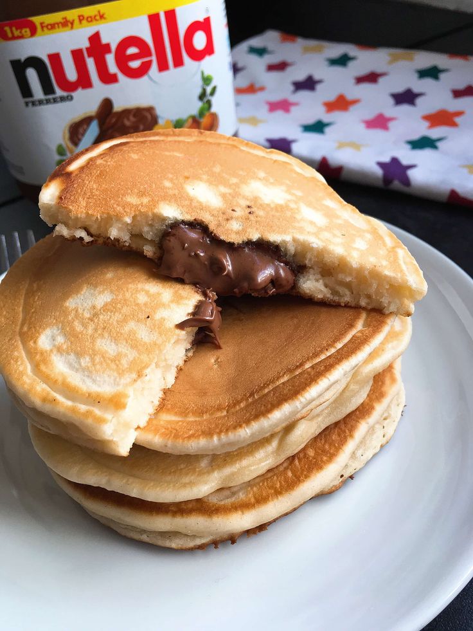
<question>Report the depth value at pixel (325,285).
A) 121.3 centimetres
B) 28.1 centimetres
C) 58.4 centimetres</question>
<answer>B</answer>
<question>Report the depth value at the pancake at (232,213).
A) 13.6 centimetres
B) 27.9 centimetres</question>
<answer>B</answer>
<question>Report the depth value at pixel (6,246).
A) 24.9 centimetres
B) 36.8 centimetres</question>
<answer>B</answer>
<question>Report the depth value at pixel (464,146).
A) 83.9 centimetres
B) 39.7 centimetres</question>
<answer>B</answer>
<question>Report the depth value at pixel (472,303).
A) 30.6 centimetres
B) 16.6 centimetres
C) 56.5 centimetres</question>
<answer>A</answer>
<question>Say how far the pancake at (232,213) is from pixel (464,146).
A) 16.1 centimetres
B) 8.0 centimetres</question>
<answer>A</answer>
